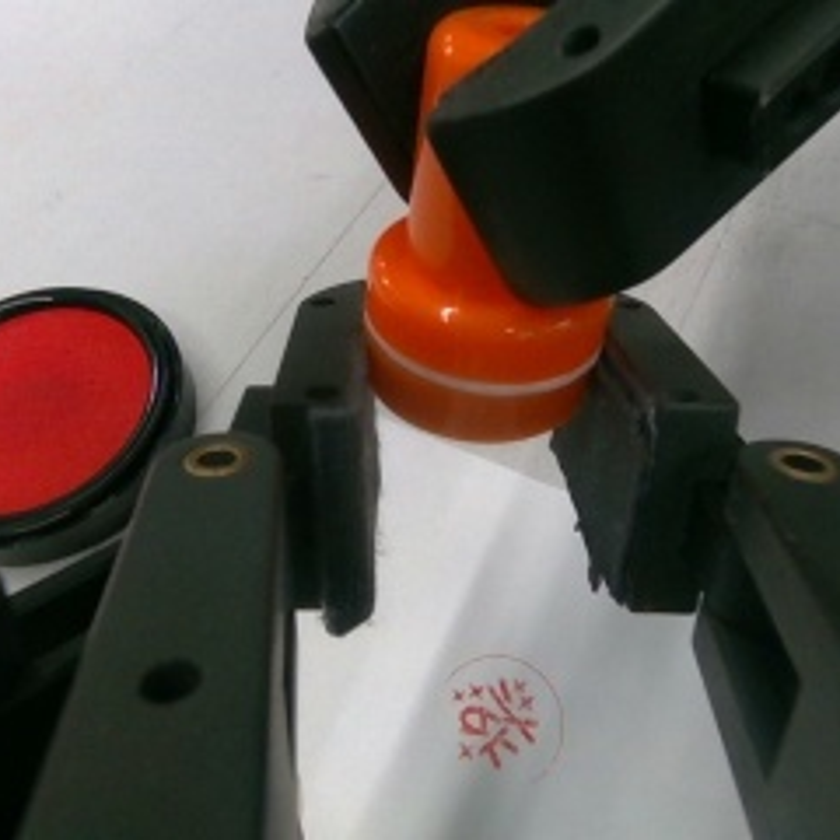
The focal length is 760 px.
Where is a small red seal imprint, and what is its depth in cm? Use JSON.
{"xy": [502, 691], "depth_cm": 14.3}
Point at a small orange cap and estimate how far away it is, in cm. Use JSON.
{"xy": [481, 358], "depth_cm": 8.5}
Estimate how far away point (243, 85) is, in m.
0.249
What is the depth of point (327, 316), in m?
0.096
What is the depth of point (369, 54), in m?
0.073
